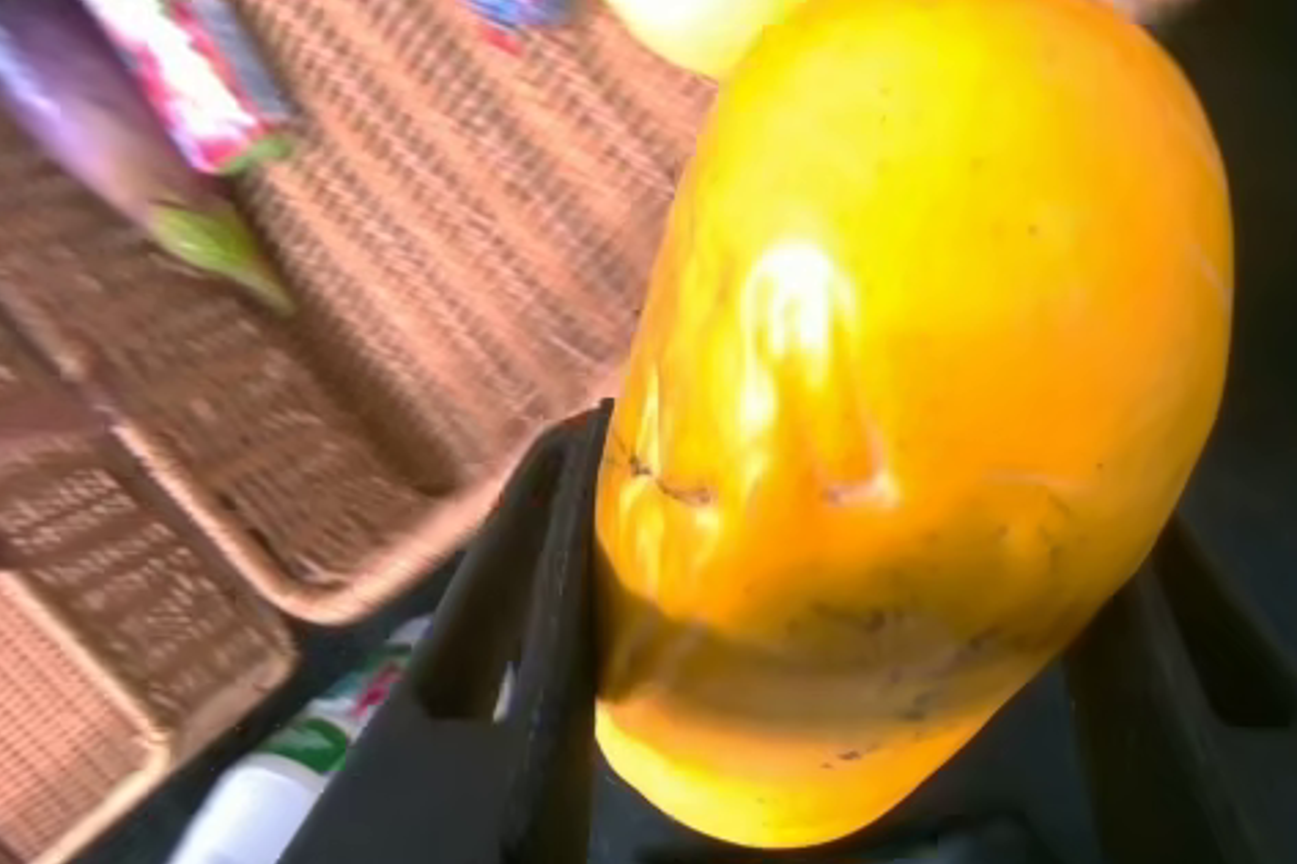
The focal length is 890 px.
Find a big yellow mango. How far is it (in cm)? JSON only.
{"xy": [917, 404], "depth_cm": 7.8}
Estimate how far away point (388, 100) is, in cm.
25.4
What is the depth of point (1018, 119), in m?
0.07
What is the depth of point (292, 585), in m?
0.27
